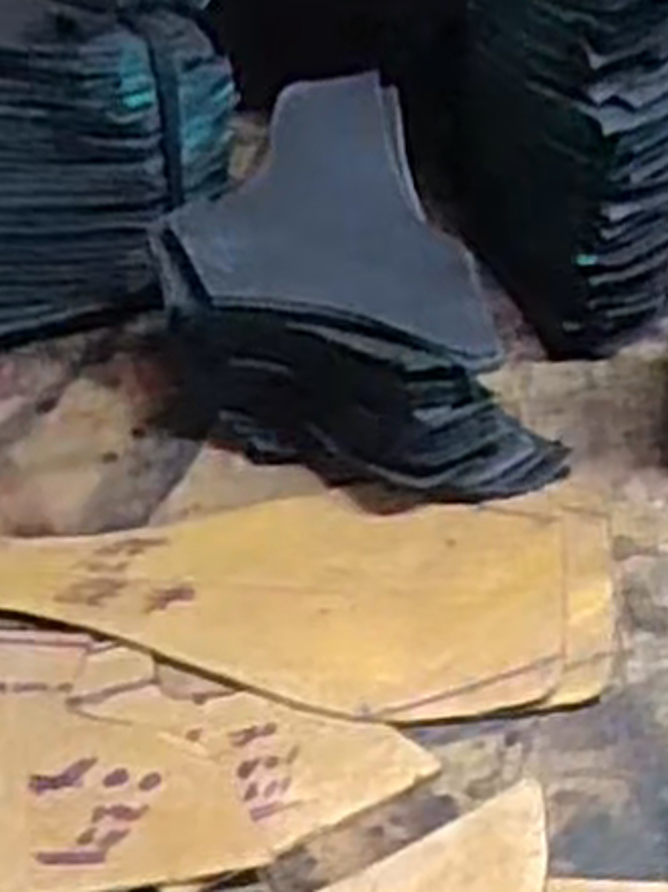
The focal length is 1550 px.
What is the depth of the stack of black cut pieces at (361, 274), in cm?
49.9
